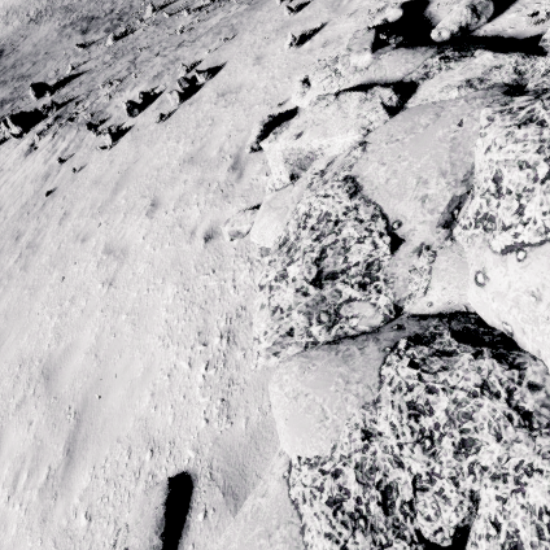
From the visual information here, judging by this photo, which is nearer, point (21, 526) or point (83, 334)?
point (21, 526)

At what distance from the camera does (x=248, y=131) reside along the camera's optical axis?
6783 mm

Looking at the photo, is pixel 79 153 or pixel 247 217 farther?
pixel 79 153

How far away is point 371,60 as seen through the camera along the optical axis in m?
4.78

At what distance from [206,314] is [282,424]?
6.29ft

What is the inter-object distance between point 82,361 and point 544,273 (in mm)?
5690

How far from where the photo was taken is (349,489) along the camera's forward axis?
2.52 m

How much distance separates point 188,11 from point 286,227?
39.4 m

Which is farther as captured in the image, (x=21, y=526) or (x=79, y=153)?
(x=79, y=153)

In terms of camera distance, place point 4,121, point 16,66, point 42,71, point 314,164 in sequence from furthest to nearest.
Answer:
point 16,66, point 42,71, point 4,121, point 314,164

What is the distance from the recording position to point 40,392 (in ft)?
20.6

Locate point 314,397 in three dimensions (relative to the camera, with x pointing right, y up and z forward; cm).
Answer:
(29, -84, 299)

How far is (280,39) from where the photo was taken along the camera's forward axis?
8621 mm

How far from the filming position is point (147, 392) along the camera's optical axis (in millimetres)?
4717

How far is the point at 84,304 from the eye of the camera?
691cm

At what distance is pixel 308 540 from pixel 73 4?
100m

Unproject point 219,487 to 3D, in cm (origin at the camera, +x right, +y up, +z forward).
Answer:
(-42, -166, 350)

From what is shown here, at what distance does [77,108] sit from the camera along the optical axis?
21384mm

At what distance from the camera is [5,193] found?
16017mm

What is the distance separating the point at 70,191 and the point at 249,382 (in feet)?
32.5

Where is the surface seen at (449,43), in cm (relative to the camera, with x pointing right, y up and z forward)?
(209, 277, 462)

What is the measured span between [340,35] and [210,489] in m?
6.86

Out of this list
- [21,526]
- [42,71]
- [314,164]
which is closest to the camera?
[314,164]
